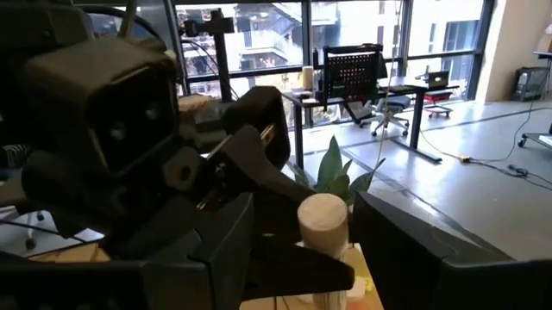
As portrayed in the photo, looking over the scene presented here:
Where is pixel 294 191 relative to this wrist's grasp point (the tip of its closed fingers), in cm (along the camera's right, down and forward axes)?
(-0.4, 0.1, 4.0)

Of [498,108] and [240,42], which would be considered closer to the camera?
[240,42]

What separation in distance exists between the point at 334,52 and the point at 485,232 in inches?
67.04

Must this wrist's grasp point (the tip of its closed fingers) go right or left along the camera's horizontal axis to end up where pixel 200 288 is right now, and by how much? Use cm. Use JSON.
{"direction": "left", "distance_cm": 2.6}

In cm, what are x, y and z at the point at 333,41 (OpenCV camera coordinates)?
(74.8, -164.2, 400.4)

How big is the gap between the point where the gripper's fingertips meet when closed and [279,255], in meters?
0.04

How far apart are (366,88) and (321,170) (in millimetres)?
2073

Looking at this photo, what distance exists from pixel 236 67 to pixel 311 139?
1.43 metres

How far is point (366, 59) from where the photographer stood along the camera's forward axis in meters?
2.35

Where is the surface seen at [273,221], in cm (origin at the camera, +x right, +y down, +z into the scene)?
(-0.4, 3.5, 14.6)

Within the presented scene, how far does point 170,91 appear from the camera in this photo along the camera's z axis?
0.446ft

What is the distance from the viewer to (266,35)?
3794 mm

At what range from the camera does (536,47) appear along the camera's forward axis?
4722 millimetres

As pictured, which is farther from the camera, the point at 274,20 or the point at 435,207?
the point at 274,20

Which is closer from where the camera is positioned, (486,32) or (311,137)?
(311,137)

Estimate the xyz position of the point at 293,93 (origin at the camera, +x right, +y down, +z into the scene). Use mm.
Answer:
(114, -575, 2581)

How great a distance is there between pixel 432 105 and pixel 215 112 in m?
4.64

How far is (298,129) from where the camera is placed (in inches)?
107.13

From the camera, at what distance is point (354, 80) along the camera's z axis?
7.732 ft

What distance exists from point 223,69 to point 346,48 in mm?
1374

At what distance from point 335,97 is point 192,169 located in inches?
89.25

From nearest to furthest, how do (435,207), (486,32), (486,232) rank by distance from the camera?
(486,232)
(435,207)
(486,32)

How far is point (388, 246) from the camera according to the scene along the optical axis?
79 millimetres

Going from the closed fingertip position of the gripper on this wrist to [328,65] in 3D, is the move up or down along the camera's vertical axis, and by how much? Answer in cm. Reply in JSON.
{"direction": "up", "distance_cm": 74.4}

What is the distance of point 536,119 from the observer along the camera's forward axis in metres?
4.03

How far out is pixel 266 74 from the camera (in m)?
3.90

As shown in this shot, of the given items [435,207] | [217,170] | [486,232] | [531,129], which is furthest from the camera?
[531,129]
